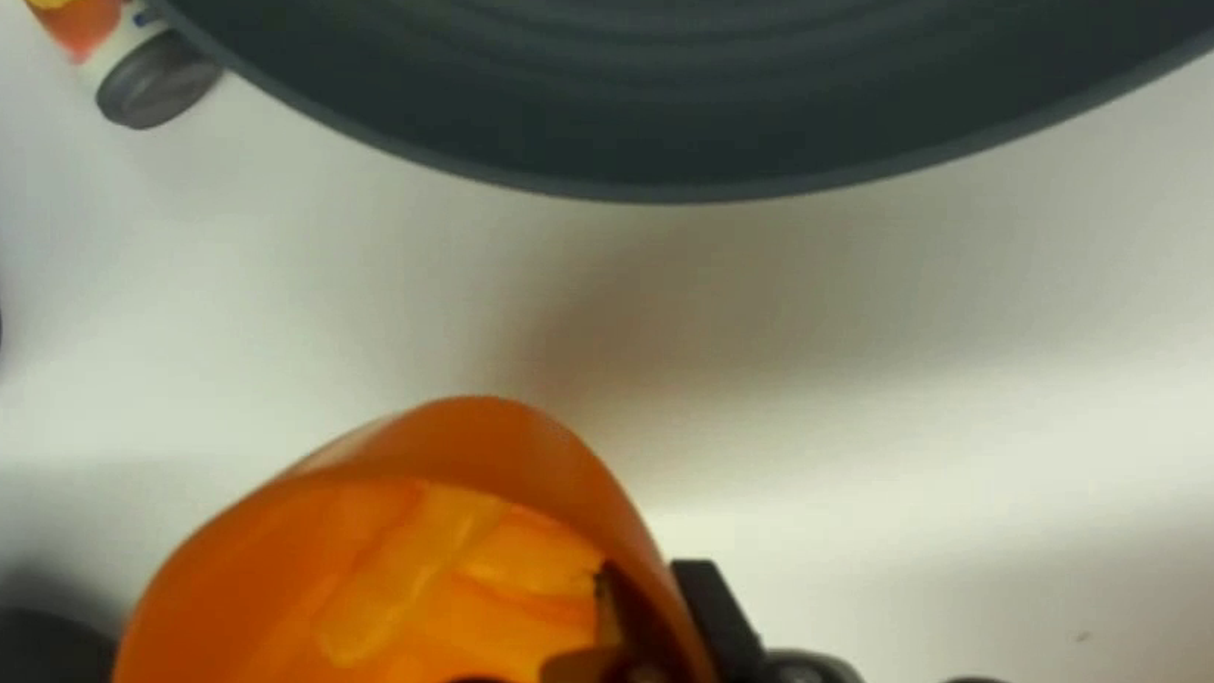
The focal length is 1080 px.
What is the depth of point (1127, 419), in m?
0.207
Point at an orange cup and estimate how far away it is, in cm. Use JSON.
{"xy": [388, 577], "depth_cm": 19.7}
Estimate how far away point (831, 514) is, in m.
0.228
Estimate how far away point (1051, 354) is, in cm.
20.8
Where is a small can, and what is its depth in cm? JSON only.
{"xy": [146, 73], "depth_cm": 21.6}
